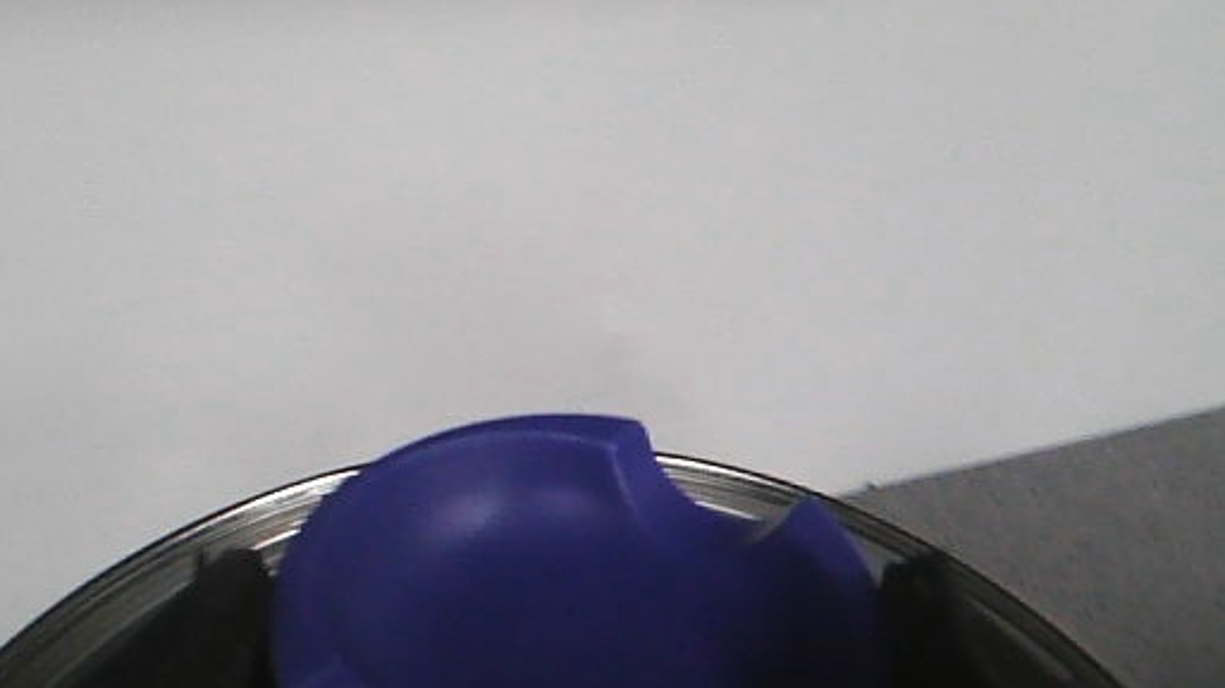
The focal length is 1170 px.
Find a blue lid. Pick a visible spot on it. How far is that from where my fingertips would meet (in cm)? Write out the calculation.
Where the fingertips would meet: at (577, 640), depth: about 11.6 cm
Blue lid: at (562, 665), depth: about 12.0 cm
Forward = object depth - fingertip depth = 12.0 - 11.6 = 0.4 cm
Right of the fingertips: about -0.2 cm
Down from the fingertips: about 0.4 cm
Distance = sqrt(forward^2 + right^2 + down^2) = sqrt(0.4^2 + (-0.2)^2 + 0.4^2) = 0.6 cm
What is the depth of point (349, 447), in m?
0.423
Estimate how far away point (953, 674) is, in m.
0.093
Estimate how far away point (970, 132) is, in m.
0.476
